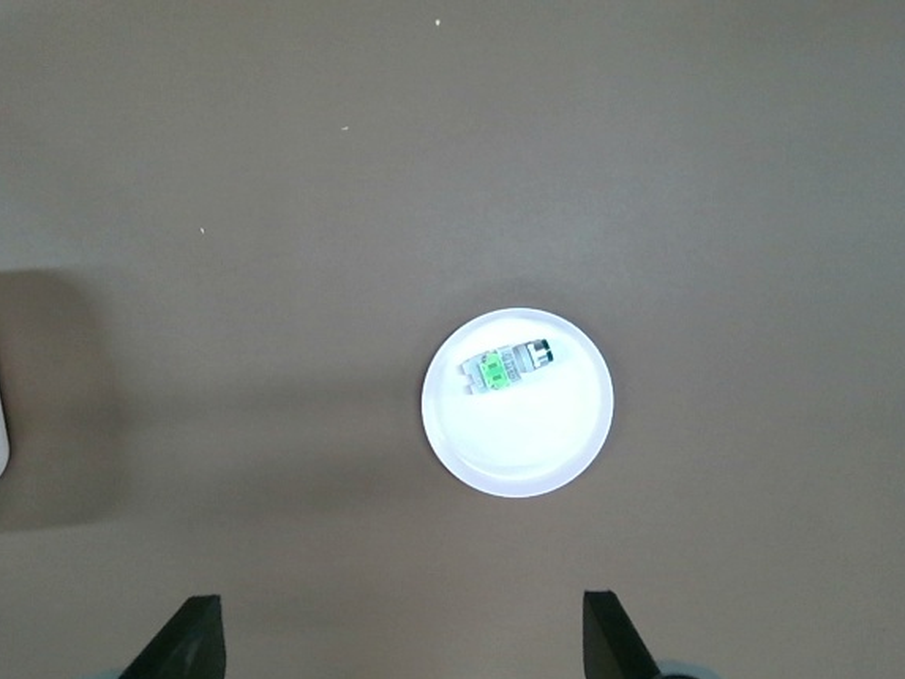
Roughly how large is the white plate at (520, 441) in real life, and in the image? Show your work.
Physical size ≈ 18.5 cm
Opposite edges: (450, 470), (585, 335)
Apparent size = √((585 − 450)² + (470 − 335)²) = 191 px
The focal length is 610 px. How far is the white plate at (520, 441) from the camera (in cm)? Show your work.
Depth = focal length × physical size / apparent size = 610 × 18.5 / 191 = 59.1 cm
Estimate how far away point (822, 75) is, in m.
0.57
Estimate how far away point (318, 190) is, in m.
0.58
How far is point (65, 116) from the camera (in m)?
0.57
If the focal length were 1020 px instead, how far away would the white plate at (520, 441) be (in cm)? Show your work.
Depth = focal length × physical size / apparent size = 1020 × 18.5 / 191 = 98.8 cm
